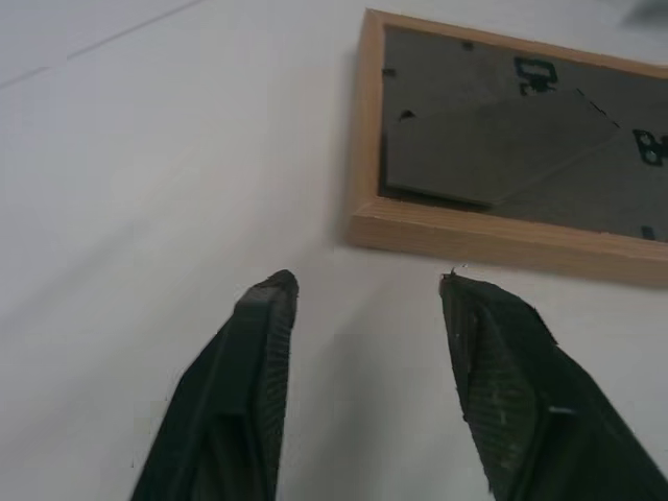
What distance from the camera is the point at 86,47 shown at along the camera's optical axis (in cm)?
19.6

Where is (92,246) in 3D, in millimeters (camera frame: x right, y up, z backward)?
(-83, 2, -140)

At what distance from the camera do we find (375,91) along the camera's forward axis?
0.171 meters

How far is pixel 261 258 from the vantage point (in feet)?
0.483

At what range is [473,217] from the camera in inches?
5.63

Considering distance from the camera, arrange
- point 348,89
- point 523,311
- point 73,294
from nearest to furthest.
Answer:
point 523,311, point 73,294, point 348,89

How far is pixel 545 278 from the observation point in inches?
6.23

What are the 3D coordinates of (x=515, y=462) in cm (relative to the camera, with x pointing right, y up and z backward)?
(2.9, -3.3, -6.4)

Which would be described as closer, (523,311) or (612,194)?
(523,311)

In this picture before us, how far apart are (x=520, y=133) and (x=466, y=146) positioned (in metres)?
0.029

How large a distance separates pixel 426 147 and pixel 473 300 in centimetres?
8.9

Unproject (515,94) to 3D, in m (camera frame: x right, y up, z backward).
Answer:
(0.082, 0.071, -0.184)

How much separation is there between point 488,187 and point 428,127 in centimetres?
3.4

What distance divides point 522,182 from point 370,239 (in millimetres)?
62

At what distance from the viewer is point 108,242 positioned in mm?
142

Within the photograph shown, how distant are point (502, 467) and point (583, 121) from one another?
167 millimetres

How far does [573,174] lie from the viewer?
161 mm

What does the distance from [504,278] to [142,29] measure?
0.209m

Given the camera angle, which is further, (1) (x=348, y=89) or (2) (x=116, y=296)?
(1) (x=348, y=89)

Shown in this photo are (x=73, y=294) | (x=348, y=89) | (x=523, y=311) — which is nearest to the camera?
(x=523, y=311)

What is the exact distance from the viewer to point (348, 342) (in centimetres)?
12.8

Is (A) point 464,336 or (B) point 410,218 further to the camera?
(B) point 410,218

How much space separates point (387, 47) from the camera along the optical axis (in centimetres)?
18.8
